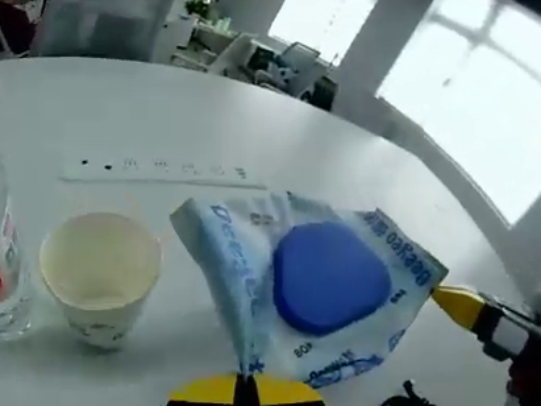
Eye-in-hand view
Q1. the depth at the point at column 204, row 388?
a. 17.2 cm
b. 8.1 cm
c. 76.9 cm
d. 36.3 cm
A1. b

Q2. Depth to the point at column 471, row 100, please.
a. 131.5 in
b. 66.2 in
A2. b

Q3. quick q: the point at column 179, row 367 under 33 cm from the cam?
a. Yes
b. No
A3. a

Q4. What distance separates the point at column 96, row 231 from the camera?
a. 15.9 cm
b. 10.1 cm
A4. a

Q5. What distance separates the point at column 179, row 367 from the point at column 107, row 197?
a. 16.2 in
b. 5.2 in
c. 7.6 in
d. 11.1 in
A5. c

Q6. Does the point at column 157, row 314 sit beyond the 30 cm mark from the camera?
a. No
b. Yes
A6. a

